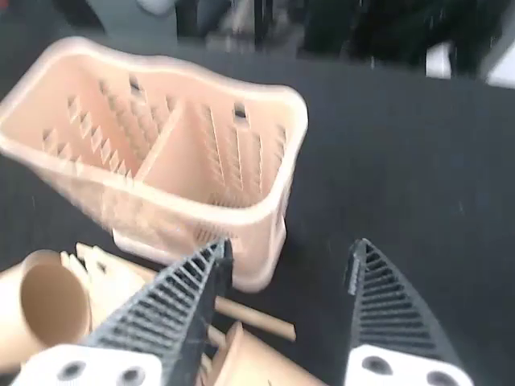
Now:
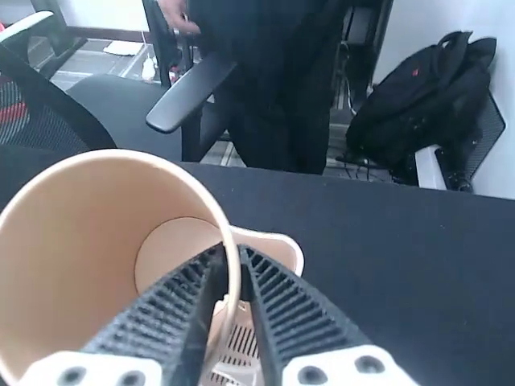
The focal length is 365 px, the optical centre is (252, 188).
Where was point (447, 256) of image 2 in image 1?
[453, 144]
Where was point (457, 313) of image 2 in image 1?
[457, 198]
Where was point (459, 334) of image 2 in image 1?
[457, 218]
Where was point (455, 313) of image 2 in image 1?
[456, 198]
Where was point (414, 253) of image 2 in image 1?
[419, 141]
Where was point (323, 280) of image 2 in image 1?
[323, 168]
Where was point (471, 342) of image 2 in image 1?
[469, 225]
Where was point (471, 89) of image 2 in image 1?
out of view
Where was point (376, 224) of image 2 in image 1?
[381, 112]
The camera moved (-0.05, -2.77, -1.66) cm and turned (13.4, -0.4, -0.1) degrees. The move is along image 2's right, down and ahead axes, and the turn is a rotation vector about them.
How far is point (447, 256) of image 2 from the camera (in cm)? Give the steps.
Same point in image 1: (453, 144)
Lens distortion: small
With the camera's turn undone = (453, 144) rotated by (-13.4, 0.4, 0.1) degrees = (456, 230)
Disparity in y = 230 - 256 = -26 px
Pixels from centre = 230 - 188 = 42 px
Depth = (focal length · move down - pixels from centre · move ahead) / disparity = (365 · (-2.77) - 42 · (-1.66)) / (-26) = (-1011.05 - (-69.72)) / (-26) = -941.33 / (-26) = 36.2 cm
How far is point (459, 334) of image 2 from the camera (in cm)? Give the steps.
Same point in image 1: (457, 218)
Lens distortion: small
With the camera's turn undone = (457, 218) rotated by (-13.4, 0.4, 0.1) degrees = (470, 308)
Disparity in y = 308 - 334 = -26 px
Pixels from centre = 308 - 188 = 120 px
Depth = (focal length · move down - pixels from centre · move ahead) / disparity = (365 · (-2.77) - 120 · (-1.66)) / (-26) = (-1011.05 - (-199.2)) / (-26) = -811.85 / (-26) = 31.2 cm
